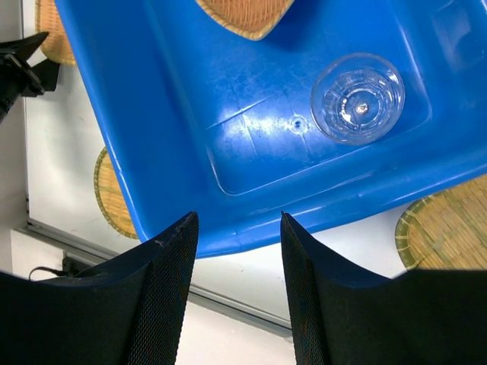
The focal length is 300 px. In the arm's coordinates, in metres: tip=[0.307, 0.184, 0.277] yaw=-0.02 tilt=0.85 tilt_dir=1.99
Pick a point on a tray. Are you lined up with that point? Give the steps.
Tray: at (210, 132)
Going straight down, the gripper lands at: (331, 175)
Error right in the picture ≈ -0.183 m
Error up in the picture ≈ 0.052 m
Picture right, in the arm's axes = (cos(yaw), sin(yaw)) = (cos(-0.02), sin(-0.02)) = (1.000, -0.020)
Picture up, in the arm's axes = (-sin(yaw), cos(yaw)) = (0.020, 1.000)
Move = error right * picture right + error up * picture up = -0.183 * (1.000, -0.020) + 0.052 * (0.020, 1.000) = (-0.182, 0.056) m
New position = tip + move = (0.307, 0.184) + (-0.182, 0.056) = (0.125, 0.240) m
Length of the move = sqrt((-0.182)^2 + 0.056^2) = 0.190 m
Lined up (within 0.02 m)? 0.190 >= 0.02, so no
